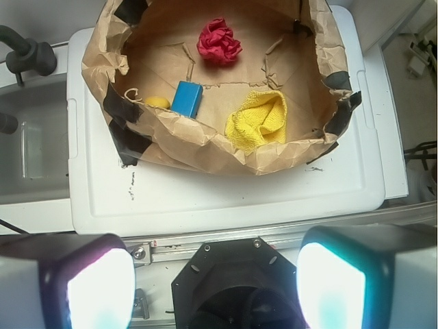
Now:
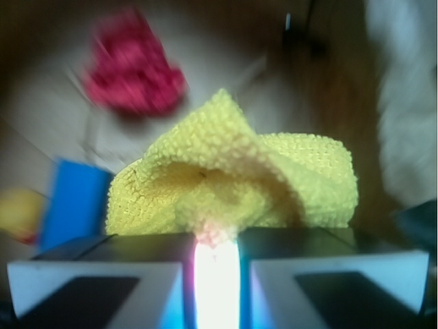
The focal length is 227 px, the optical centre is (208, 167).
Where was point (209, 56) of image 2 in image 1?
[253, 36]
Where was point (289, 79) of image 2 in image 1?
[296, 49]
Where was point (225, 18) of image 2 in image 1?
[263, 16]
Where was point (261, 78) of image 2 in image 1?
[280, 47]
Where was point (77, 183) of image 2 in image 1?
[187, 91]
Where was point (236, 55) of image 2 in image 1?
[267, 36]
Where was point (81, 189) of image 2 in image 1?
[189, 94]
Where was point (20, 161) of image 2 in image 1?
[153, 84]
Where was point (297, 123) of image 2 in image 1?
[299, 73]
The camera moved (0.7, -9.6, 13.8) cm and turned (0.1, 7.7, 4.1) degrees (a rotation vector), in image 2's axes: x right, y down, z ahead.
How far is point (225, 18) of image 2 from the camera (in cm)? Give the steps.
In image 1: (263, 16)
Lens distortion: too large to triangulate
Estimated depth ≈ 15.2 cm
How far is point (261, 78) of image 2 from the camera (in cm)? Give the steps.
In image 1: (280, 47)
Lens distortion: small
With the camera's turn undone = (280, 47) rotated by (-0.1, -7.7, -4.1) degrees = (239, 47)
Parallax in y = 47 - 78 = -31 px
Pixels from centre = 47 - 167 = -120 px
Depth = (focal length × move down - pixels from centre × move ahead) / parallax = (227 × (-9.6) - (-120) × 13.8) / (-31) = (-2179.2 - (-1656)) / (-31) = -523.2 / (-31) = 16.9 cm
